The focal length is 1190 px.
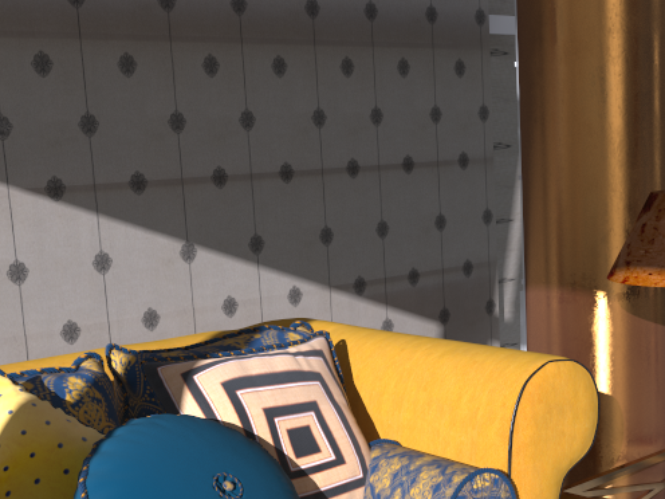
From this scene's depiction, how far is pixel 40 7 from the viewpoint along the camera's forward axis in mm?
4158

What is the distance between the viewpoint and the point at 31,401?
7.69 ft

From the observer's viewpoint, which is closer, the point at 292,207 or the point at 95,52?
the point at 95,52

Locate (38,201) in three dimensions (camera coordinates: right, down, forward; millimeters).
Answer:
(-975, -151, 4166)

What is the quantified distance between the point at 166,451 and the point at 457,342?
0.89m

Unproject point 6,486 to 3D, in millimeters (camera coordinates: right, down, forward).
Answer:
(-586, 430, 2205)

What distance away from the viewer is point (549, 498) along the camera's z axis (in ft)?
8.47

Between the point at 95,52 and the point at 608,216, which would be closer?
the point at 608,216

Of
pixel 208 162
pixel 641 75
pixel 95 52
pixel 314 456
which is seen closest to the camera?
pixel 314 456

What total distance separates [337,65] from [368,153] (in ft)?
1.27

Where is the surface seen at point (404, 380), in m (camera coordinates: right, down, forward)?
(0.17, 0.31, 2.81)

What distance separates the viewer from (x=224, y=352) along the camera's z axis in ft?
8.84

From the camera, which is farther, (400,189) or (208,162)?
(400,189)

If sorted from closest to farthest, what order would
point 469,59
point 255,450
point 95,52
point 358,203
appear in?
1. point 255,450
2. point 95,52
3. point 358,203
4. point 469,59

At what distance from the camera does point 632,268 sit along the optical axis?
290 cm

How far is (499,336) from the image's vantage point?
18.6 feet

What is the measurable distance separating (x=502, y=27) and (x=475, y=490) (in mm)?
3623

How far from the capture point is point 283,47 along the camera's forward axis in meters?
4.79

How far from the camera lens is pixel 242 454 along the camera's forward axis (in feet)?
7.62

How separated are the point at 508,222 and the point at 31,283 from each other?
2486 millimetres

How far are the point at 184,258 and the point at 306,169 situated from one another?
0.66 meters

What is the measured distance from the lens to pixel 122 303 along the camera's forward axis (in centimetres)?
438

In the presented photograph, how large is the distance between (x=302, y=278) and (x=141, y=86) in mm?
1005
